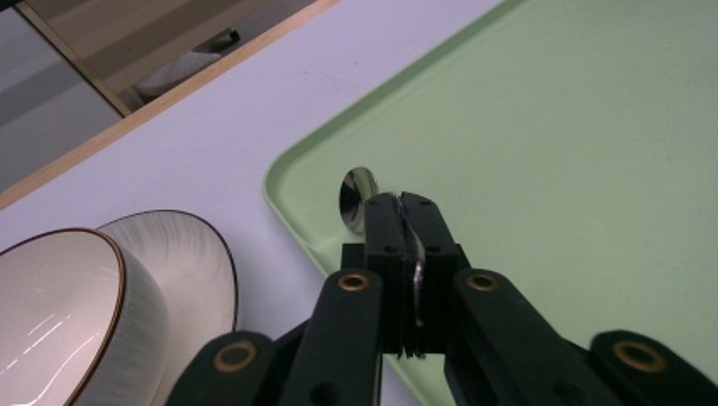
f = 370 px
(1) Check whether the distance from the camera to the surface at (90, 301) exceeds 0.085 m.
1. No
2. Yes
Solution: 2
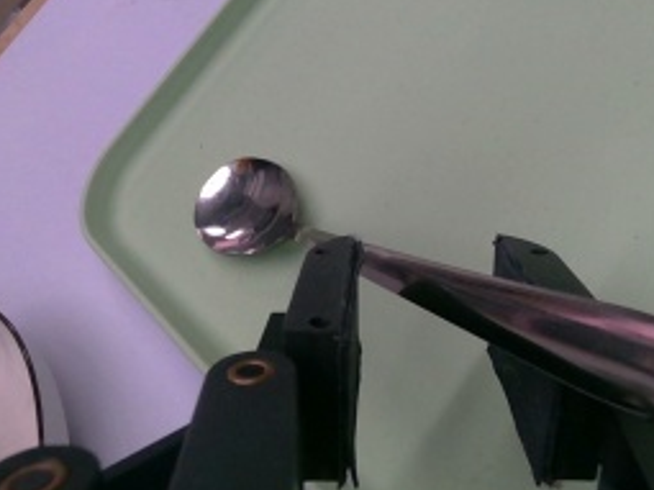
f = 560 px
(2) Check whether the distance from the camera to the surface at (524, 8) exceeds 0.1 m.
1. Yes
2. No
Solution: 1
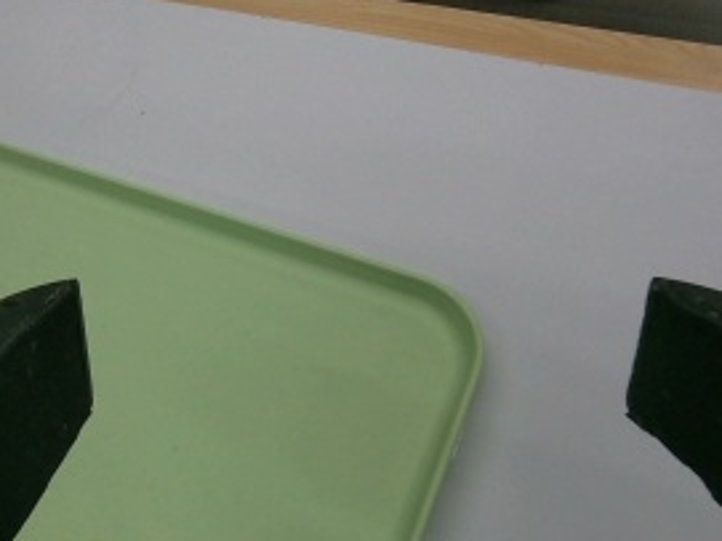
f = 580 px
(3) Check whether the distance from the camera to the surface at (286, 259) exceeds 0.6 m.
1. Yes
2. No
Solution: 2
